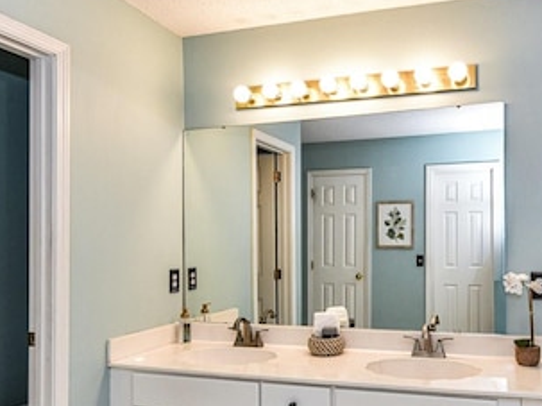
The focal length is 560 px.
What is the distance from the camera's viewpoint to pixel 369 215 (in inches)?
103

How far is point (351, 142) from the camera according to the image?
2712 millimetres

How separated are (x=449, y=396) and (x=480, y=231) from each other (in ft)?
2.70

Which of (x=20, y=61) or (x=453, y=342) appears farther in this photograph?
(x=20, y=61)

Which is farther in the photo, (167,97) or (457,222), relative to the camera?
(167,97)

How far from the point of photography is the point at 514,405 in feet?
5.94

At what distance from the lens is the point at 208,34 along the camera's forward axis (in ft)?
10.1

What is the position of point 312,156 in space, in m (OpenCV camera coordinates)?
(0.22, -0.23, 2.80)

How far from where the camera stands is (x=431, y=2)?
2567 millimetres

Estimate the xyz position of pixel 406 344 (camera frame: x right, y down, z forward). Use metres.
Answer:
(0.64, 0.66, 2.50)

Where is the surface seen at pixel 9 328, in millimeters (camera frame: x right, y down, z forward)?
(-1476, 731, 3384)

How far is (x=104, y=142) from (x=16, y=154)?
1197 millimetres

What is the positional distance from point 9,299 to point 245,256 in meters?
1.47

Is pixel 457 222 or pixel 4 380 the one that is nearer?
pixel 457 222

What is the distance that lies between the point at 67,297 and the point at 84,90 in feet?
2.80

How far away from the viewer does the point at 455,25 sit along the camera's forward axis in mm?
2529

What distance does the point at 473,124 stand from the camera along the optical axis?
8.06 feet

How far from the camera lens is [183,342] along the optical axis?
290 cm

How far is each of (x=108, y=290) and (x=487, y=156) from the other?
1780 mm

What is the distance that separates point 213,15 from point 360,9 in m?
0.71

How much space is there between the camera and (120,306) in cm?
259
